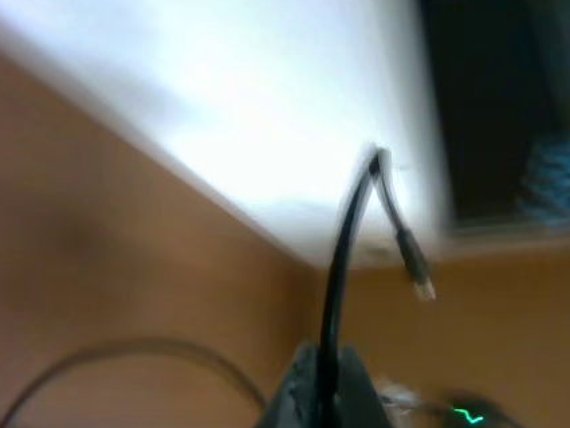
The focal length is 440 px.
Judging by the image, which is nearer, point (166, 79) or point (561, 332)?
point (166, 79)

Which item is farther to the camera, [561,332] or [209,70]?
[561,332]

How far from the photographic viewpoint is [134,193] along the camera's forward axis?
625mm

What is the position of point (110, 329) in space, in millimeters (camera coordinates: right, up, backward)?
(-209, -140, -555)

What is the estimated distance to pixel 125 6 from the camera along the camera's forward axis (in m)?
0.433

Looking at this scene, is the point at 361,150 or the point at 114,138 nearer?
the point at 114,138

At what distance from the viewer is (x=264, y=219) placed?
93.3cm

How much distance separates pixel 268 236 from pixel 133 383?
485 mm

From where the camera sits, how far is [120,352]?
1.848 ft

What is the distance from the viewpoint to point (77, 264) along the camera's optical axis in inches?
20.60

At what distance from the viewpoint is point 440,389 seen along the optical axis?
1.018 m

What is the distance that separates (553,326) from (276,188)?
2.412ft

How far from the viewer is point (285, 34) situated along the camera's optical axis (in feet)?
1.498

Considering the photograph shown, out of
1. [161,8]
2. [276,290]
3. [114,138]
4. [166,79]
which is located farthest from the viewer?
[276,290]

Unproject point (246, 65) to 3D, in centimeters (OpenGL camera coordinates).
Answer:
(-4.3, 16.9, -50.2)

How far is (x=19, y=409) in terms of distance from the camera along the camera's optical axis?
1.452 feet

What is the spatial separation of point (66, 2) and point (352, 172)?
45.7 cm

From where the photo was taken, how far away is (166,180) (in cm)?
69.3

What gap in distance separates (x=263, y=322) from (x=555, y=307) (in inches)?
27.16

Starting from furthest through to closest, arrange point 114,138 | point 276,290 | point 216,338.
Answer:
point 276,290 > point 216,338 > point 114,138

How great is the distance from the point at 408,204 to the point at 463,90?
1.079ft

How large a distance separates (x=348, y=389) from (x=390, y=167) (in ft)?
2.182

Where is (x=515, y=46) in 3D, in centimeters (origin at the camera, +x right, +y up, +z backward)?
(26.1, 19.0, -46.2)
